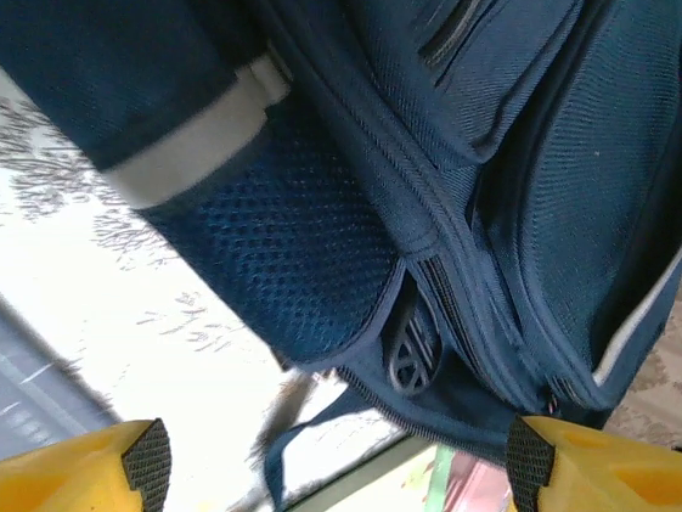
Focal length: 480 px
* **depth at the point at <541, 501>:** 8.0 centimetres
* **the point at <323, 471> camera depth:** 27.8 centimetres
* **the point at <629, 456> camera range:** 7.2 centimetres
* **farther one between the point at <620, 490> and the point at <571, 307>:** The point at <571, 307>
